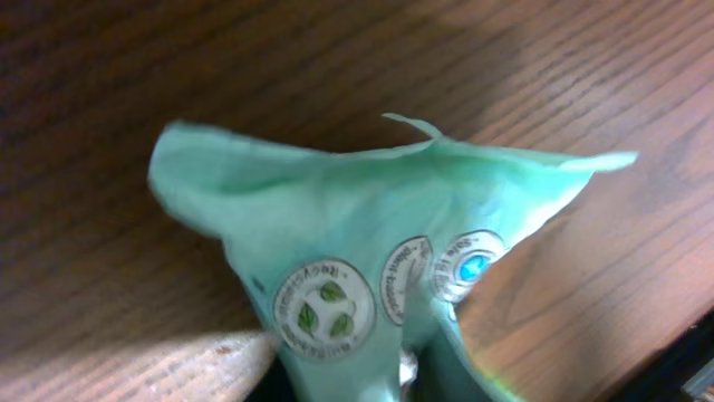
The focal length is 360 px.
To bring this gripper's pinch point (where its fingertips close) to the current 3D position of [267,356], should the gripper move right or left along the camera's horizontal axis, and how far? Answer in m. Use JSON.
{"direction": "left", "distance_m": 0.024}

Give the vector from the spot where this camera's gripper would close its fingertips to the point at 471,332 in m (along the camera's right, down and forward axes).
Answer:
(0.045, 0.016, 0.043)

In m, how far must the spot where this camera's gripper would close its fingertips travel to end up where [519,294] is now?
0.080

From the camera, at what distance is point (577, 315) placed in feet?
0.567

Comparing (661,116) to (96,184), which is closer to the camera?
(96,184)

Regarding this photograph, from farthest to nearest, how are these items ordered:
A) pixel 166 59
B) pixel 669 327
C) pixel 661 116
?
pixel 669 327, pixel 661 116, pixel 166 59

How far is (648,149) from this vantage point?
0.138 meters

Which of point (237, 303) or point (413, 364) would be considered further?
point (237, 303)

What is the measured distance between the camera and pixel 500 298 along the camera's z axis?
0.448ft

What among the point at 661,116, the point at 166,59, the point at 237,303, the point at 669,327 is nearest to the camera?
the point at 166,59

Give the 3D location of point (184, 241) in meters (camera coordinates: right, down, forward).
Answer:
(-0.035, 0.009, 0.076)

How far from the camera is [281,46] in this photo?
0.223ft

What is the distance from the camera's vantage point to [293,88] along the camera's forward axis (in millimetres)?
72

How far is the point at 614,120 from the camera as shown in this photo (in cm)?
12.1

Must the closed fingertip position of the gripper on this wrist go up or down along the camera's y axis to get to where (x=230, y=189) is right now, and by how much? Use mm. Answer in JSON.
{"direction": "up", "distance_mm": 37}

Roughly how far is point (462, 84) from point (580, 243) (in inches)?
3.85

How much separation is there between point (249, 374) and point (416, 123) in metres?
0.080

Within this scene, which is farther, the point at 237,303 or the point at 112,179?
the point at 237,303

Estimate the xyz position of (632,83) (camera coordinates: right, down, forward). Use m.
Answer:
(0.091, -0.038, 0.117)

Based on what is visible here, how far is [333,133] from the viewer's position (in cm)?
8.0

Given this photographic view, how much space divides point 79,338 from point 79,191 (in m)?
0.034

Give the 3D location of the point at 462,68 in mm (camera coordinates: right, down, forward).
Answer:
(26, -32, 87)

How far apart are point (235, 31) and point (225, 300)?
0.059 m

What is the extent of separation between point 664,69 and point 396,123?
0.104 meters

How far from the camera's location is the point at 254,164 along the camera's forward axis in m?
0.070

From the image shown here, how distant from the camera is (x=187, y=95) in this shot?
0.213ft

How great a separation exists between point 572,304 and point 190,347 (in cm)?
16.1
